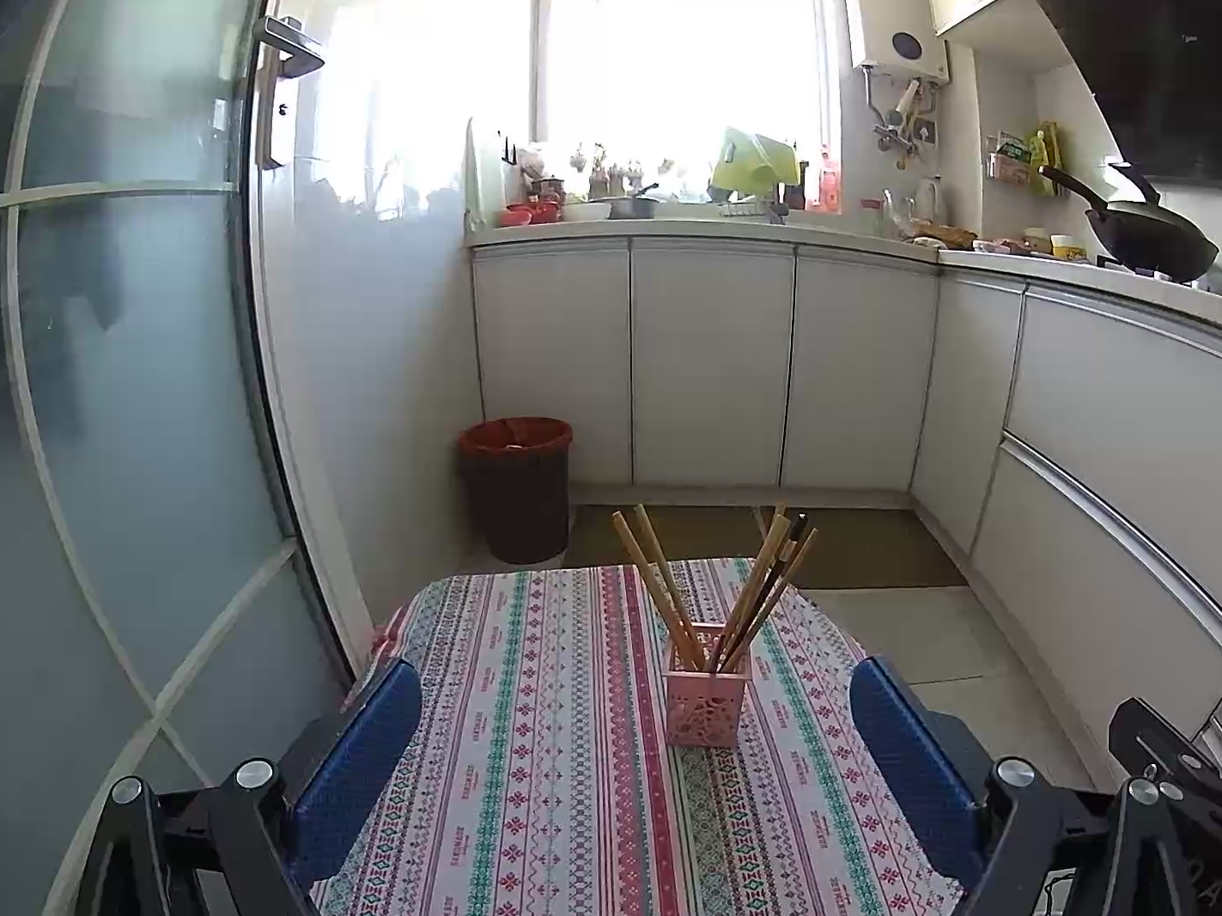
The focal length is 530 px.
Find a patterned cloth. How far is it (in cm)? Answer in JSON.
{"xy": [555, 879], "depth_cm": 35.2}
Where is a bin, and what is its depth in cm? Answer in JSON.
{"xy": [512, 461], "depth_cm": 111.7}
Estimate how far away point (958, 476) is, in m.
1.13
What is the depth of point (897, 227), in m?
1.35
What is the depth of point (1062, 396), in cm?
71.2
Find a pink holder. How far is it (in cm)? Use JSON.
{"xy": [703, 705], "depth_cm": 45.3}
